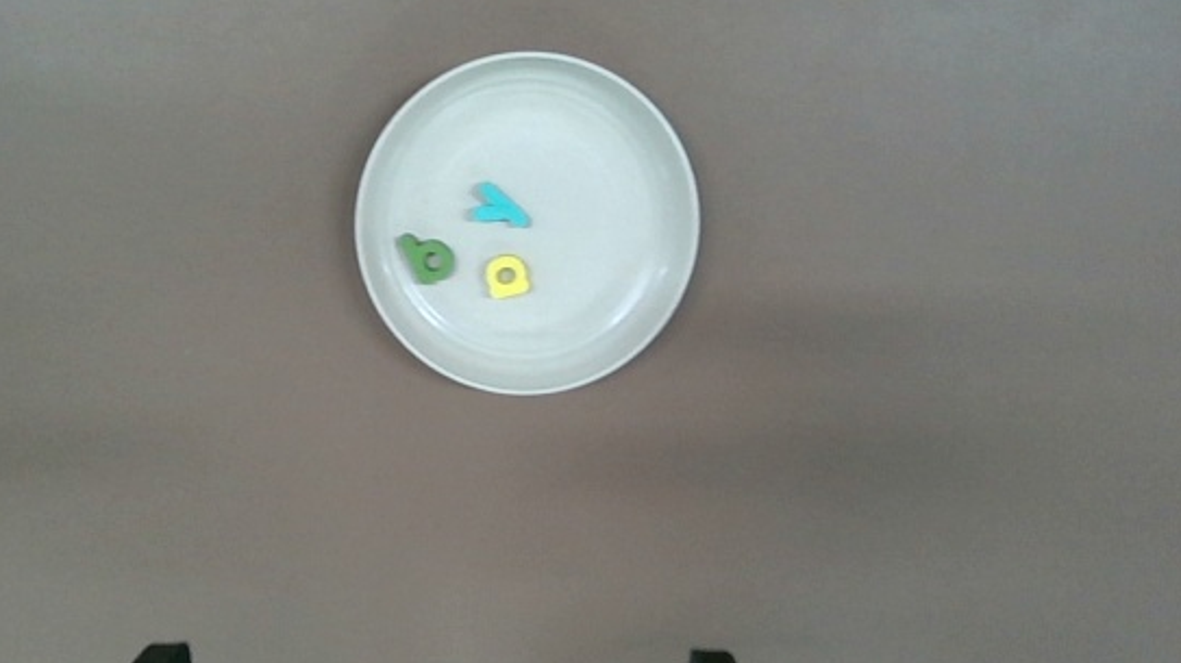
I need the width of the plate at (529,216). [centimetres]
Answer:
19.7
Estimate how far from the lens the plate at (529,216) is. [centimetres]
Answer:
50.3
